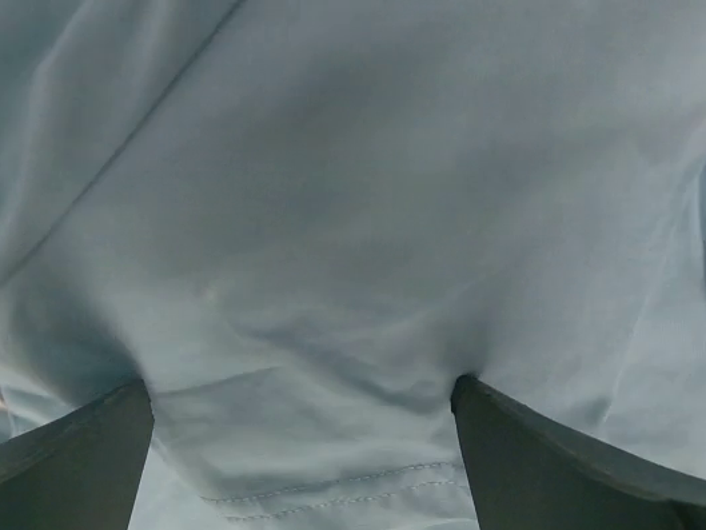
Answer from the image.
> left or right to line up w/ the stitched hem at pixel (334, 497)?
right
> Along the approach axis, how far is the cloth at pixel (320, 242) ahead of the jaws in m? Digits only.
0.008
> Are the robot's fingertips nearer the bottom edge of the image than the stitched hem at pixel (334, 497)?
no
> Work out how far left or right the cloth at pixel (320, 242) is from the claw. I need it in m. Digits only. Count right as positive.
+0.004
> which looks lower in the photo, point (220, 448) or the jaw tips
point (220, 448)
